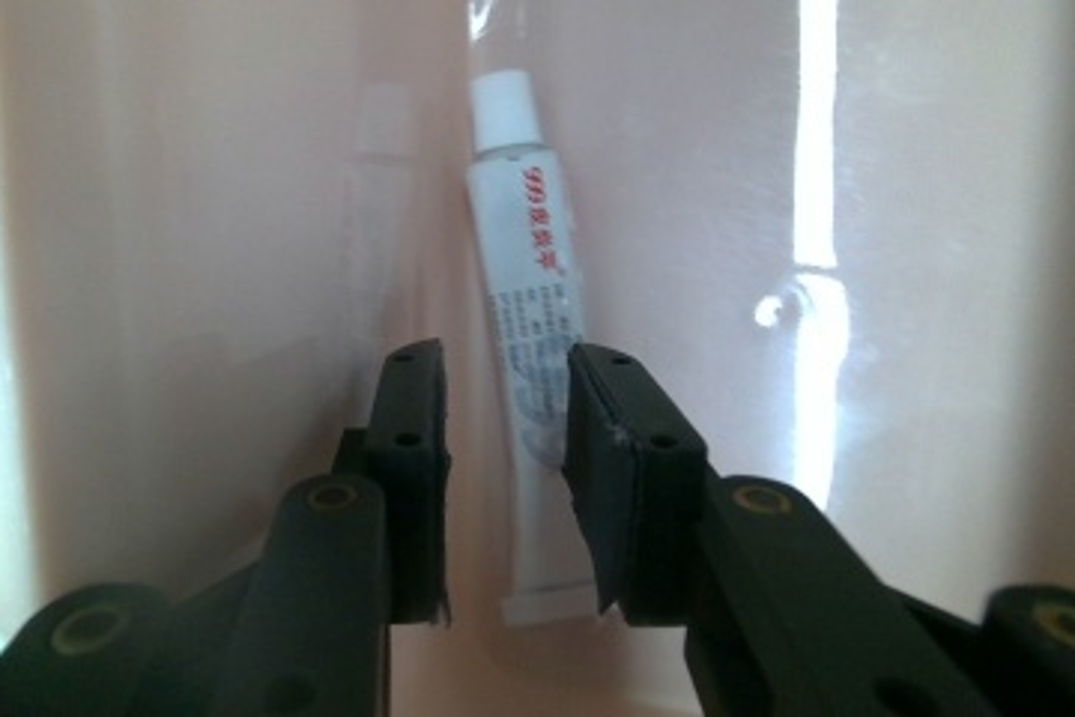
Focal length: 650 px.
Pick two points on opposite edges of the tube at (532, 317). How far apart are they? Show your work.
Physical size ≈ 13.3 cm
Endpoints: (512, 69), (556, 616)
Size in the image = sqrt((556 - 512)^2 + (616 - 69)^2) = 549 px
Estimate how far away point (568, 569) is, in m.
0.158
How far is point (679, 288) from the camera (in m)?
0.157
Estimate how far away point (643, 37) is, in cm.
15.3
